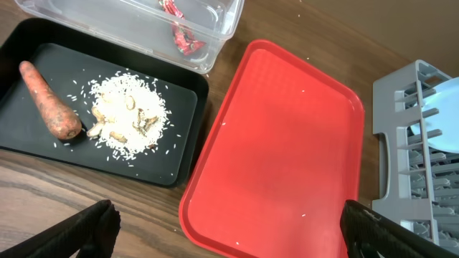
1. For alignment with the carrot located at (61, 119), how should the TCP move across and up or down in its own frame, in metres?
The gripper should go 0.208 m to the left and 0.042 m down.
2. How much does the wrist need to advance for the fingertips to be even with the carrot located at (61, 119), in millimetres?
190 mm along the approach axis.
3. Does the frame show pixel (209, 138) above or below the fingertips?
Pixel (209, 138) appears above the fingertips in the frame.
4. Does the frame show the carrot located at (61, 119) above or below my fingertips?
In the frame, the carrot located at (61, 119) is above the fingertips.
